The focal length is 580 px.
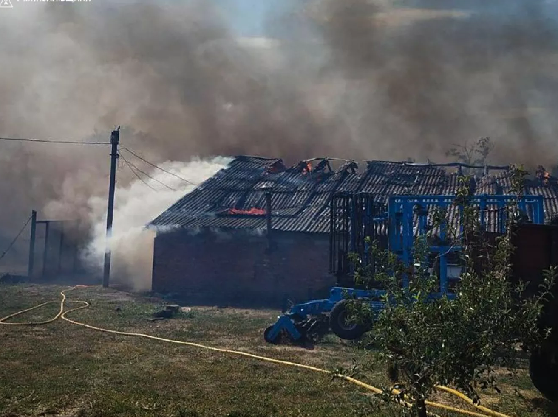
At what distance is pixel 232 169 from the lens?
2957cm

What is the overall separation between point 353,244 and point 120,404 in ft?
26.1

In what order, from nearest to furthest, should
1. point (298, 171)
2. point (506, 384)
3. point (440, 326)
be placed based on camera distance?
point (440, 326) → point (506, 384) → point (298, 171)

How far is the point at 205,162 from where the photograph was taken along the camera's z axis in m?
32.7

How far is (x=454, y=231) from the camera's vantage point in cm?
568

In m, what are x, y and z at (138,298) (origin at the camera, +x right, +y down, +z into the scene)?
(-5.06, 3.23, 21.04)

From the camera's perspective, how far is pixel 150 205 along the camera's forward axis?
28223 mm

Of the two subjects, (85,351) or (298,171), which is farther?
(298,171)

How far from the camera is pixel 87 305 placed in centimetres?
1762

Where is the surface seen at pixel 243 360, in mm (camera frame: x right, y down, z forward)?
(-634, 2739, 10468)

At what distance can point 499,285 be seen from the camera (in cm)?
485

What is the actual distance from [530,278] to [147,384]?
5471 millimetres

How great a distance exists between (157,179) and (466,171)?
16.6 meters

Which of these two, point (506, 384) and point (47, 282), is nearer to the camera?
point (506, 384)

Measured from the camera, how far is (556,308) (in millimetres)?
6767

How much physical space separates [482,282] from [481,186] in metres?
21.8

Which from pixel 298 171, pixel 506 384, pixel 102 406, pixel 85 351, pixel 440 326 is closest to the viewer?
pixel 440 326

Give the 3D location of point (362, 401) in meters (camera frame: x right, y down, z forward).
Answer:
(1.10, 2.54, 7.62)

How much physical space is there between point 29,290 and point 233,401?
1639cm

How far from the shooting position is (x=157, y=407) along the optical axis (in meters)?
7.25

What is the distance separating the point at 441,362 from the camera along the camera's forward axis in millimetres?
4663

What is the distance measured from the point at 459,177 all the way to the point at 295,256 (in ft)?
56.3

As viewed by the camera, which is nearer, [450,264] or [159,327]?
[450,264]
